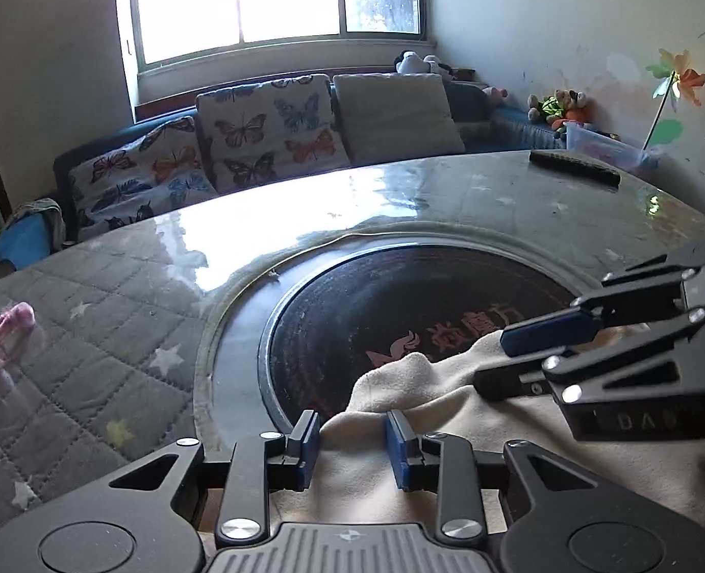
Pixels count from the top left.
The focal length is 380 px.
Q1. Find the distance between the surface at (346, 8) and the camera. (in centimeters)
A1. The surface at (346, 8) lies at roughly 223.3 cm from the camera.

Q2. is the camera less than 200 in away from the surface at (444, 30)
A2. yes

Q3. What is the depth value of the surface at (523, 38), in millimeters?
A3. The depth of the surface at (523, 38) is 1734 mm.

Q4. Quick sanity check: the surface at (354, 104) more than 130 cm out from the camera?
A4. yes

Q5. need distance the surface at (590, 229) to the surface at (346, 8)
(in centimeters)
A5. From the surface at (590, 229) to the surface at (346, 8) it is 274.4 cm.

